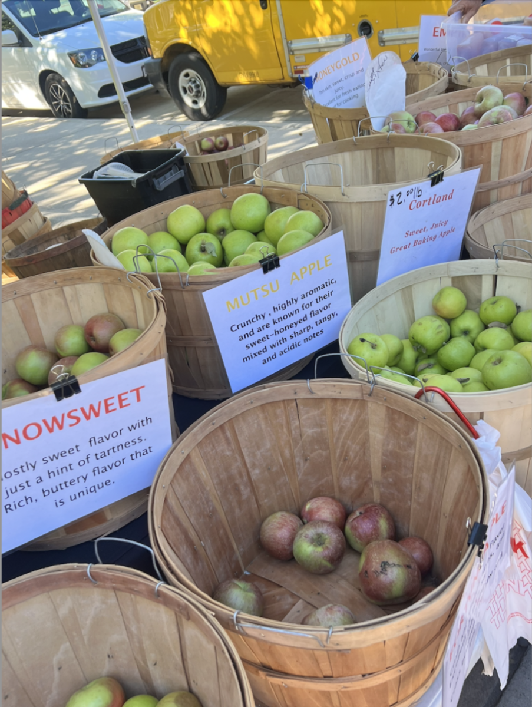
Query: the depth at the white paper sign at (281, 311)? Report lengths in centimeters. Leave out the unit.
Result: 138.3
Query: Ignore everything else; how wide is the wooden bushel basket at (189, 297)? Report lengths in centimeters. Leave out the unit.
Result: 42.8
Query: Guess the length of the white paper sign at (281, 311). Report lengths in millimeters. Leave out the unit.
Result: 272
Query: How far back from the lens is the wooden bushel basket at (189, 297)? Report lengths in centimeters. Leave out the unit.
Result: 139.2
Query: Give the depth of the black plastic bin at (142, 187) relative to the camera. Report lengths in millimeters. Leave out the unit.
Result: 1752
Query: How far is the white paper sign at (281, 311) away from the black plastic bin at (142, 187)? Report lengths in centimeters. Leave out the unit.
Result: 55.4
